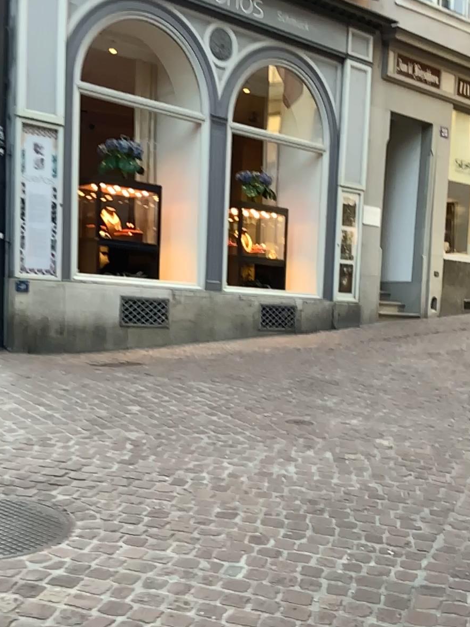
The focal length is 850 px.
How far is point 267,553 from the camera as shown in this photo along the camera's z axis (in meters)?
3.25

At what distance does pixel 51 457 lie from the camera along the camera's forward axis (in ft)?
14.0

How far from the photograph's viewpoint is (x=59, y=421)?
4929 mm

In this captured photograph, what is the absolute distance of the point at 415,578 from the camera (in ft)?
10.2

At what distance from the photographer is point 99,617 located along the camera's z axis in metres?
2.63

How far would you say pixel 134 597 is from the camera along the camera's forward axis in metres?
2.79

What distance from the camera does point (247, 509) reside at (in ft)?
12.2

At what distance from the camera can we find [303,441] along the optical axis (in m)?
4.92
